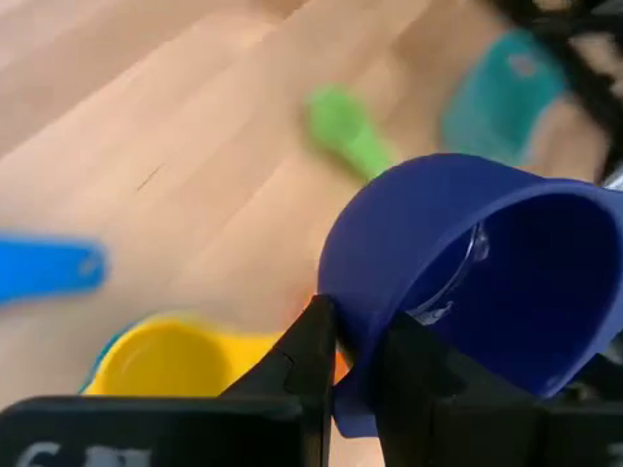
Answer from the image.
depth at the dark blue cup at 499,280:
0.134 m.
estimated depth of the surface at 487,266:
0.137 m.
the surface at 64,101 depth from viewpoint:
0.304 m.
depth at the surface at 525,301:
0.128 m.
